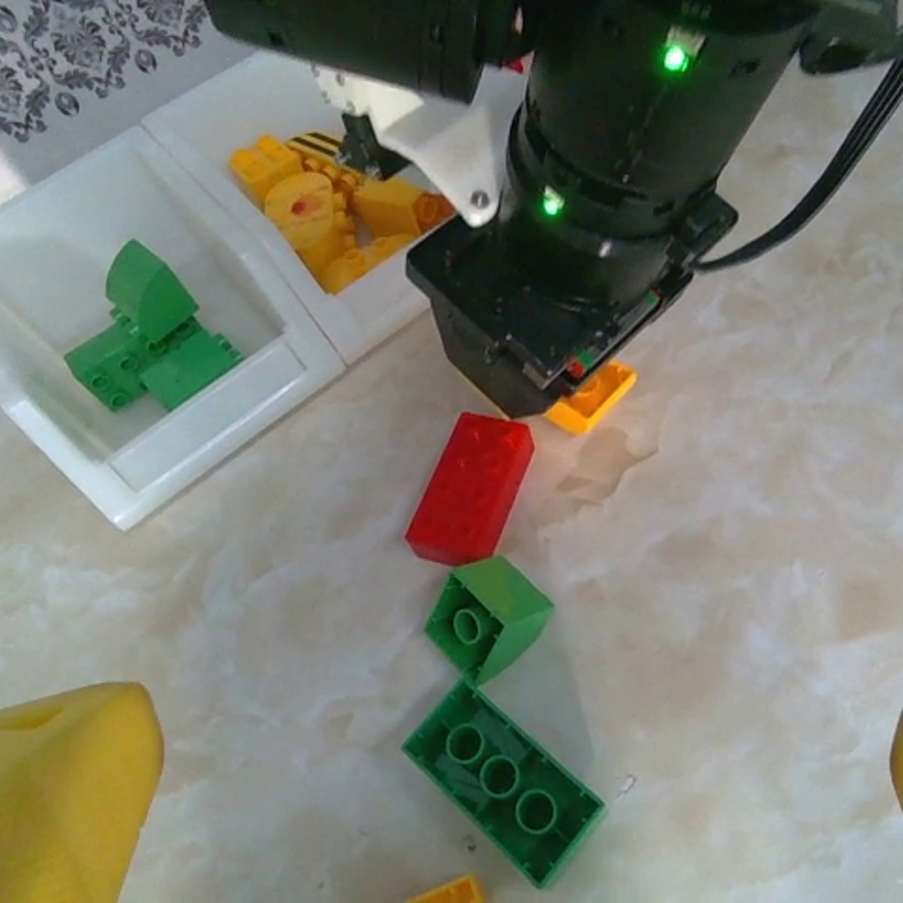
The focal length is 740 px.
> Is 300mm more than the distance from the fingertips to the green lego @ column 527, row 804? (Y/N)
Y.
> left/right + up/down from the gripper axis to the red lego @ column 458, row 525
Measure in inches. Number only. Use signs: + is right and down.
(-1.0, 3.2)
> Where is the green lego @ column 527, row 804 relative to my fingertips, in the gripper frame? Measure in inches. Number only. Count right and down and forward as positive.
(0.1, 5.2, 3.7)
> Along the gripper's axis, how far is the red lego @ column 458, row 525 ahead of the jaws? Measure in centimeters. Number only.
18.3
